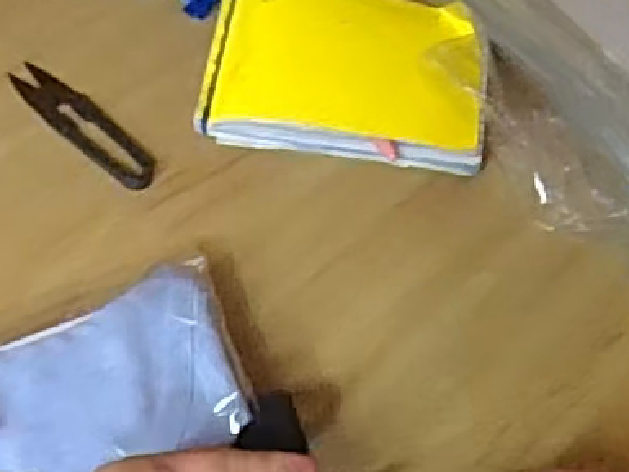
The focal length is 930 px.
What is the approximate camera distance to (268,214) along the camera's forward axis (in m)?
0.465

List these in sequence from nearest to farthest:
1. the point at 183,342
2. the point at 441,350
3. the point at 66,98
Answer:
the point at 183,342 < the point at 441,350 < the point at 66,98

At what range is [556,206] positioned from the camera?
0.463m

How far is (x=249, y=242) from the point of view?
457mm

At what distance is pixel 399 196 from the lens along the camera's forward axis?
474 millimetres

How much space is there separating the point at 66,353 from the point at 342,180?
0.554 feet

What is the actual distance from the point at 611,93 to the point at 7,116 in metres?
0.305

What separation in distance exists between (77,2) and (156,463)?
0.984ft

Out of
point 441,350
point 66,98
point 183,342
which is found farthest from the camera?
point 66,98

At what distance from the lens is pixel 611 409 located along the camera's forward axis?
1.374ft

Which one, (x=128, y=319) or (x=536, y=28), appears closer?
(x=128, y=319)

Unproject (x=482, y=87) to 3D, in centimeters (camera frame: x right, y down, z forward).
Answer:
(8.9, -7.8, 48.9)

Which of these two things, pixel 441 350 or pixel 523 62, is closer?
pixel 441 350

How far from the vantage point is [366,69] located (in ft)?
1.581

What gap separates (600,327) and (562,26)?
0.150 metres

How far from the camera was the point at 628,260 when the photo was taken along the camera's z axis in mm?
456

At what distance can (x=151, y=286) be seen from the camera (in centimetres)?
39.8

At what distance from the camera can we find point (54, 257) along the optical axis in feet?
1.473

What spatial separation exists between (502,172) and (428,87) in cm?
5.8

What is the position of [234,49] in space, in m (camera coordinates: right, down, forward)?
(-0.042, -0.099, 0.495)

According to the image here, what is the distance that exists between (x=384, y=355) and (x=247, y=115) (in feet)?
0.462

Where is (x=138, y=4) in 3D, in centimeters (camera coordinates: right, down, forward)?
(-9.8, -12.9, 52.0)
